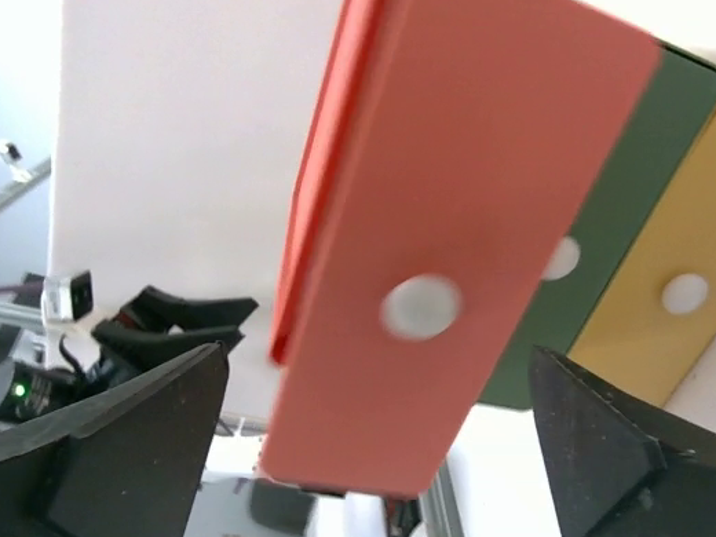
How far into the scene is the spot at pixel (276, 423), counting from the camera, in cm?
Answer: 19.5 cm.
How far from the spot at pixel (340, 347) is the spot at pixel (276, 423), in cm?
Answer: 4.1 cm.
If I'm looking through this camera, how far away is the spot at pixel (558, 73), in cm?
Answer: 14.0 cm.
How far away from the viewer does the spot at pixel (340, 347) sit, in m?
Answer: 0.180 m.
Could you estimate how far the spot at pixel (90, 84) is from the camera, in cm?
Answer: 73.5 cm.
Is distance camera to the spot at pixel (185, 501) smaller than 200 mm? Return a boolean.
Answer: True
